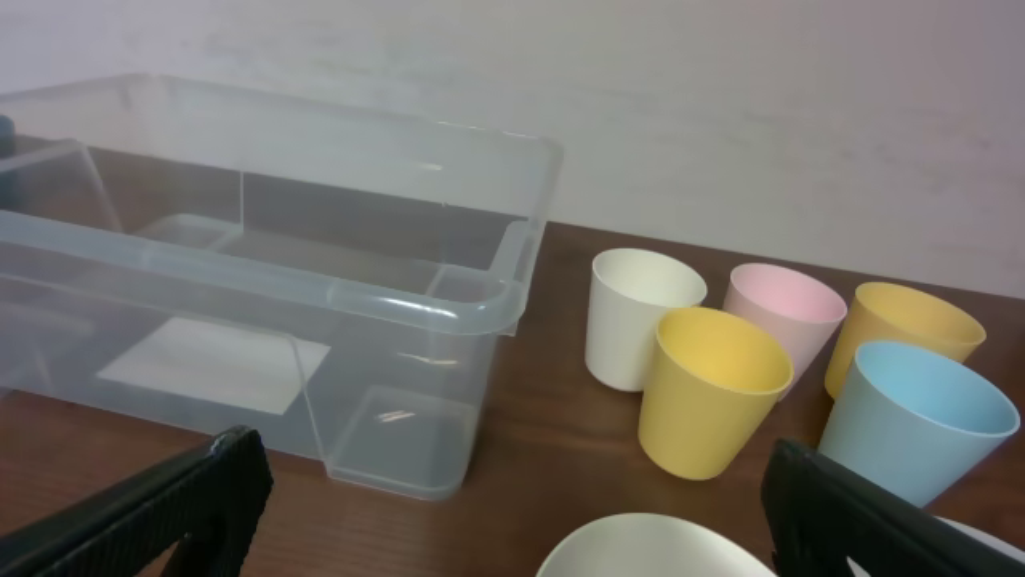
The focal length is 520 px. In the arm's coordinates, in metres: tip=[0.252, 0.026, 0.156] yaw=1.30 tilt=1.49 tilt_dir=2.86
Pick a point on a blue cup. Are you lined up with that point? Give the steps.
Blue cup: pixel (926, 391)
Spot straight below the gripper: below the image
Offset right in the image ≈ 0.260 m
Offset up in the image ≈ 0.175 m
Image right, in the arm's axes = (cos(yaw), sin(yaw)) = (cos(1.30), sin(1.30)) = (0.267, 0.964)
Image up, in the arm's axes = (-sin(yaw), cos(yaw)) = (-0.964, 0.267)
Move = offset right * image right + offset up * image up = 0.260 * (0.267, 0.964) + 0.175 * (-0.964, 0.267) = (-0.099, 0.297) m
Goal = tip + move = (0.252, 0.026) + (-0.099, 0.297) = (0.153, 0.323) m
Length of the move = sqrt((-0.099)^2 + 0.297^2) = 0.313 m
Lined up (within 0.02 m)? 0.313 >= 0.02, so no
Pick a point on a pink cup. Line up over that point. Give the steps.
Pink cup: pixel (771, 289)
Spot straight below the gripper: below the image
Offset right in the image ≈ 0.203 m
Offset up in the image ≈ 0.272 m
Image right, in the arm's axes = (cos(yaw), sin(yaw)) = (cos(1.30), sin(1.30)) = (0.267, 0.964)
Image up, in the arm's axes = (-sin(yaw), cos(yaw)) = (-0.964, 0.267)
Move = offset right * image right + offset up * image up = 0.203 * (0.267, 0.964) + 0.272 * (-0.964, 0.267) = (-0.208, 0.268) m
Goal = tip + move = (0.252, 0.026) + (-0.208, 0.268) = (0.044, 0.294) m
Length of the move = sqrt((-0.208)^2 + 0.268^2) = 0.339 m
Lined up before moving (within 0.02 m)? 0.339 >= 0.02, so no
